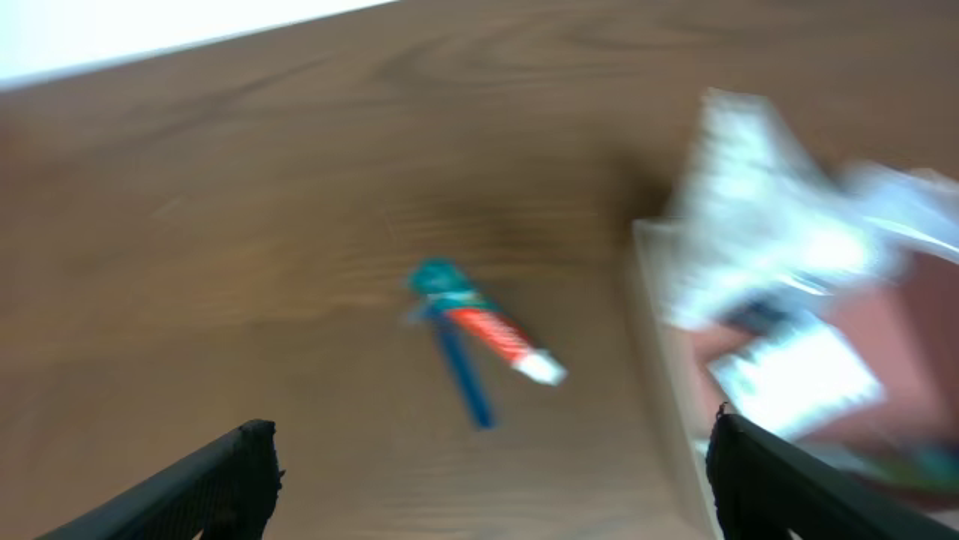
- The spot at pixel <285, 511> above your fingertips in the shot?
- No
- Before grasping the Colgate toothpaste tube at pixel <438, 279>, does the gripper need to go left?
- Yes
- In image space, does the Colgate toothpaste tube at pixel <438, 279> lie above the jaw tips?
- Yes
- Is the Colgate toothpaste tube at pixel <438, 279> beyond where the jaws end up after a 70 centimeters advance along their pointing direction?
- No
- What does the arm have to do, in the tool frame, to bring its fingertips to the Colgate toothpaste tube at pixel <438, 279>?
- Left 3.9 centimeters; down 12.0 centimeters; forward 30.3 centimeters
